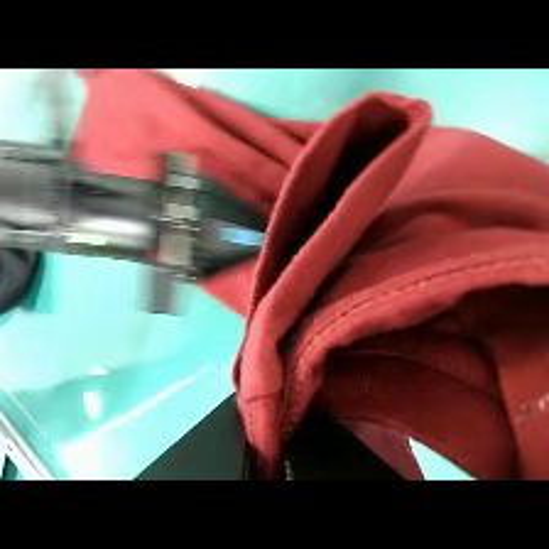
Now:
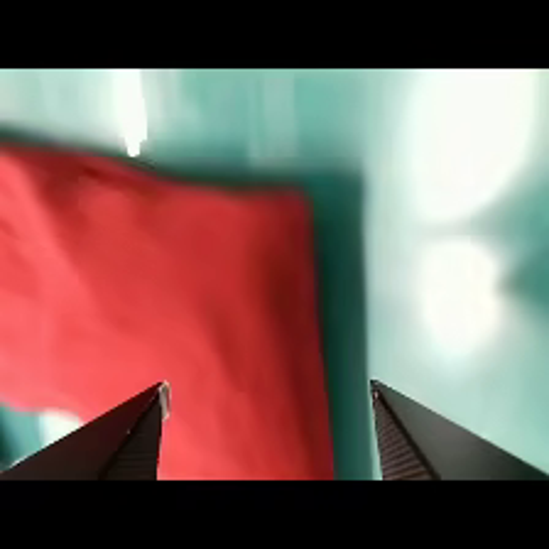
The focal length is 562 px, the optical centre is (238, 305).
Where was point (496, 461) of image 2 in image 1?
on the gripper
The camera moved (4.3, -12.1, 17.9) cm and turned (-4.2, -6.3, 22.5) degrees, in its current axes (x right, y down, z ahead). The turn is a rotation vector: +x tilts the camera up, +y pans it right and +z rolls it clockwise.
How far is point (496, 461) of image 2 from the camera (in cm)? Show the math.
In image 1: it moves with the camera, so can't triangulate
Depth ≈ 11.1 cm
